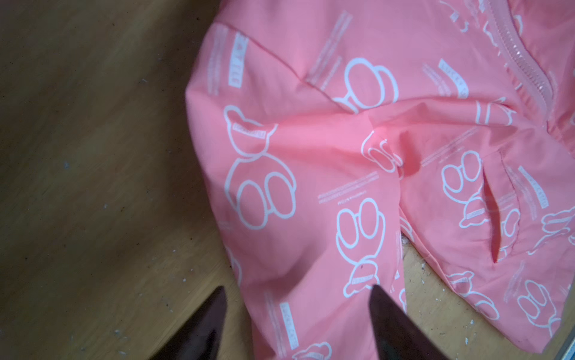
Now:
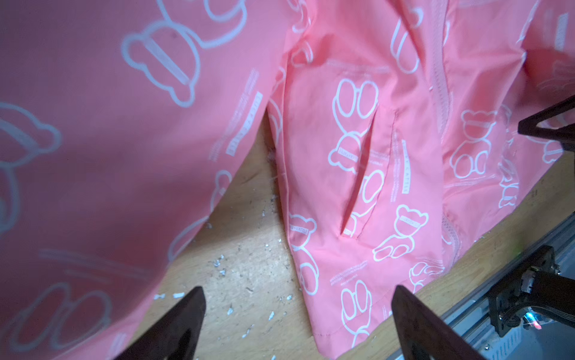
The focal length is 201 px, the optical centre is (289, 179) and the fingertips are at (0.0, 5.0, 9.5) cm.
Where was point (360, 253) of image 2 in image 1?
[516, 261]
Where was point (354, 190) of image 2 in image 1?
[493, 231]
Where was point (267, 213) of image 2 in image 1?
[425, 279]
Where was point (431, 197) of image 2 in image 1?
[571, 189]
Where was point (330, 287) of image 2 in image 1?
[507, 304]
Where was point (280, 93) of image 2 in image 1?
[398, 209]
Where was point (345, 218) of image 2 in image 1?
[494, 252]
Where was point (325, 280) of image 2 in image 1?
[499, 302]
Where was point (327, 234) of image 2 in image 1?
[485, 272]
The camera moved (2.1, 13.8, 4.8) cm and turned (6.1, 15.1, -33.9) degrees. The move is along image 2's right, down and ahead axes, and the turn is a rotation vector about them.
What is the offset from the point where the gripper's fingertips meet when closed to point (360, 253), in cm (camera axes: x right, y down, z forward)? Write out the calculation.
Same point in image 1: (516, 261)
Lens distortion: small
Without the rotation = (516, 261) rotated by (-6.1, -15.1, 33.9) degrees = (361, 356)
Parallax in y = 356 − 253 = 103 px
Pixels from centre = 356 − 179 = 177 px
Depth = (focal length × move down − pixels from centre × move ahead) ÷ parallax = (201 × 13.8 − 177 × 4.8) ÷ 103 = (2773.8 − 849.6) ÷ 103 = 1924.2 ÷ 103 = 18.7 cm
Right of the camera ≈ 6.5 cm
Down from the camera ≈ 6.4 cm
Offset = (right, down, depth) − fingertips = (6.5, 6.4, 18.7) − (0.0, 5.0, 9.5) = (6.5, 1.4, 9.2) cm
Between the fingers? no
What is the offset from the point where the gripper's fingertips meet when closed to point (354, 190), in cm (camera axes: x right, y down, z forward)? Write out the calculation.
Same point in image 1: (493, 231)
Lens distortion: small
Without the rotation = (493, 231) rotated by (-6.1, -15.1, 33.9) degrees = (359, 322)
Parallax in y = 322 − 190 = 132 px
Pixels from centre = 322 − 179 = 143 px
Depth = (focal length × move down − pixels from centre × move ahead) ÷ parallax = (201 × 13.8 − 143 × 4.8) ÷ 132 = (2773.8 − 686.4) ÷ 132 = 2087.4 ÷ 132 = 15.8 cm
Right of the camera = (x − centre x) × depth ÷ focal length = (354 − 289) × 15.8 ÷ 201 = 5.1 cm
Down from the camera = (y − centre y) × depth ÷ focal length = (190 − 179) × 15.8 ÷ 201 = 0.9 cm
Offset = (right, down, depth) − fingertips = (5.1, 0.9, 15.8) − (0.0, 5.0, 9.5) = (5.1, -4.1, 6.3) cm
Between the fingers? no
